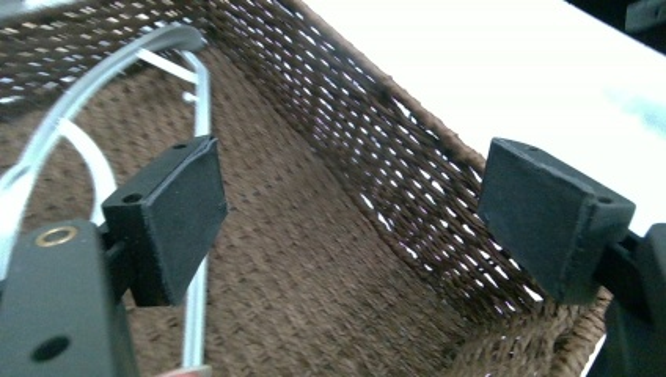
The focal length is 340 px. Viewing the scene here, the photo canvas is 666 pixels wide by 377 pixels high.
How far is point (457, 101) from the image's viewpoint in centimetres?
37.8

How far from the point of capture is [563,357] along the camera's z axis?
4.93 inches

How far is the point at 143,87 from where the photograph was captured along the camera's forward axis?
0.308 meters

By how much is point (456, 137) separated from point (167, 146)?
0.226 meters

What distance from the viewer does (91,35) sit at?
281 mm

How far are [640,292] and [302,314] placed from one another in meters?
0.192

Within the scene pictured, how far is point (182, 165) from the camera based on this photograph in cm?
8.3

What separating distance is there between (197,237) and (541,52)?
535 millimetres

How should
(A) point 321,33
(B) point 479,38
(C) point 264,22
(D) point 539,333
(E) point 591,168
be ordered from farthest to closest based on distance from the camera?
1. (B) point 479,38
2. (E) point 591,168
3. (C) point 264,22
4. (A) point 321,33
5. (D) point 539,333

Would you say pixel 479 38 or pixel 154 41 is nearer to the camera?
pixel 154 41

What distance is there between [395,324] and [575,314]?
4.51 inches

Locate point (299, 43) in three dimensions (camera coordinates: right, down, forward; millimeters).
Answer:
(-23, -102, 238)

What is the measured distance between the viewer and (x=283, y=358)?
0.689 ft

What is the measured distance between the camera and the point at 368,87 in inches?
8.03

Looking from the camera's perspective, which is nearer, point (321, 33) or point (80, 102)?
point (321, 33)

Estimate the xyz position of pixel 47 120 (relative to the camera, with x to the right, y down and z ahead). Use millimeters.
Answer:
(-228, -54, 271)

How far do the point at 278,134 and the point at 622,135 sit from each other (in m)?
0.395

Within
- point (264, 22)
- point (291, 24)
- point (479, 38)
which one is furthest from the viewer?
point (479, 38)

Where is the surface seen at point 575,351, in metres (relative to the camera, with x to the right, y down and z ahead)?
(0.090, 0.060, 0.124)

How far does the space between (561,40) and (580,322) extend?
19.88 inches

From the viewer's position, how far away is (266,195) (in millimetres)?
271

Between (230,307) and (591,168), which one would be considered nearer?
(230,307)

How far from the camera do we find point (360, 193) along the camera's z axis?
0.276 meters
